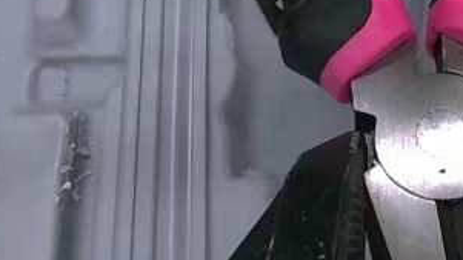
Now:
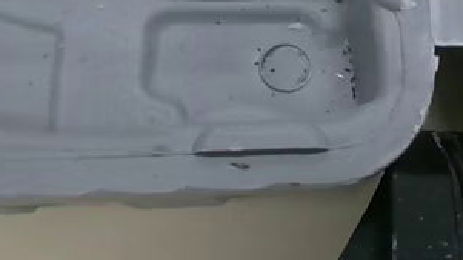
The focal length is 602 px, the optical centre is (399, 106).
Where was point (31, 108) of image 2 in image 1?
out of view
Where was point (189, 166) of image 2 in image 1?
out of view
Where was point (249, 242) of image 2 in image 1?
out of view
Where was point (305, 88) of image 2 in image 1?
out of view
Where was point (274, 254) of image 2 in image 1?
out of view
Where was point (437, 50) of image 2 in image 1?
out of view
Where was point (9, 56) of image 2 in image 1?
out of view
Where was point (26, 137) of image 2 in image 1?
out of view
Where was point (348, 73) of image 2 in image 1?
out of view
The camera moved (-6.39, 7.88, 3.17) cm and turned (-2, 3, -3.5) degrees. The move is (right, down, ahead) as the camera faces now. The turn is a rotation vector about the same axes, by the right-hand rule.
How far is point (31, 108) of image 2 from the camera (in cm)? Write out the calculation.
Match in image 1: out of view, so can't triangulate
Depth by eye: about 8.6 cm
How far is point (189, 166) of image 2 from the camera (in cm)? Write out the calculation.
Match in image 1: out of view, so can't triangulate
Depth by eye: about 7.0 cm
